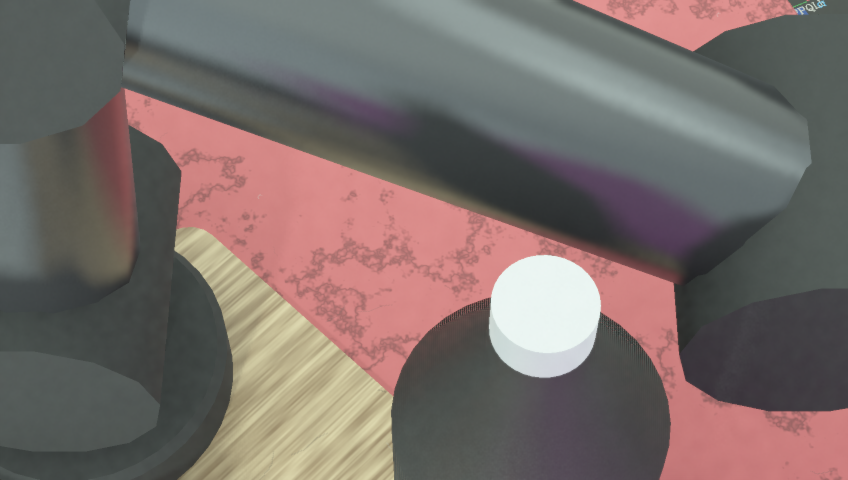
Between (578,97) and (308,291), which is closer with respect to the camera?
(578,97)

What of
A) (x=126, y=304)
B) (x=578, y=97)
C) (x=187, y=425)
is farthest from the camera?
(x=187, y=425)

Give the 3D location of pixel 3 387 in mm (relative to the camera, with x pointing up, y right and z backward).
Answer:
(-58, -166, -650)

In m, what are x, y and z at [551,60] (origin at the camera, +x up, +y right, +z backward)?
(0.056, 0.040, -0.515)

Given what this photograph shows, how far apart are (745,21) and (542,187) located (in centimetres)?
39.2

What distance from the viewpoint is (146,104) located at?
0.858 m

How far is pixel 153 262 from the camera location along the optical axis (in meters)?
0.674

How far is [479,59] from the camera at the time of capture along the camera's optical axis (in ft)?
1.655

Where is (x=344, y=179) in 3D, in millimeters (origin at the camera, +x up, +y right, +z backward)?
(31, -40, -835)

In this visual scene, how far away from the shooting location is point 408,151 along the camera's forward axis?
0.513m

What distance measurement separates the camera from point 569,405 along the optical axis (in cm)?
46.9

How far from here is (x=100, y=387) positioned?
2.130 feet

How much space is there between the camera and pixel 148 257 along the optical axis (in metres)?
0.670

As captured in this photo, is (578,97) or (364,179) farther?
(364,179)

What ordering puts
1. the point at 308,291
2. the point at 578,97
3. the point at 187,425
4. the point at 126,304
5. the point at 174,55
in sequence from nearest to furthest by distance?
the point at 174,55 → the point at 578,97 → the point at 126,304 → the point at 187,425 → the point at 308,291

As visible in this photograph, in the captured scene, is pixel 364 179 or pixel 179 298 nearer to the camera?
pixel 179 298

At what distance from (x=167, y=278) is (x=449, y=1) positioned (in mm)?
235

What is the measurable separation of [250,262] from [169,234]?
12.0 cm

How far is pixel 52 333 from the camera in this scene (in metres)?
0.627

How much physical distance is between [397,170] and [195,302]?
0.860 ft

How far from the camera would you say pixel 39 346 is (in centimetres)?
62.3

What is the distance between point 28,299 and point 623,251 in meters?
0.226

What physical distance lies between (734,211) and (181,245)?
0.348 m
